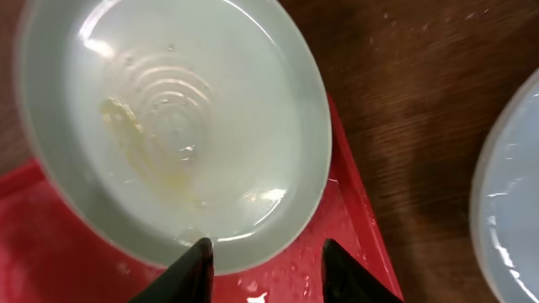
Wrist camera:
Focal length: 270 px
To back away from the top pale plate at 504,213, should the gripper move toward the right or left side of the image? left
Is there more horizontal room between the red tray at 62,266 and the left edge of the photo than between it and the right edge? no
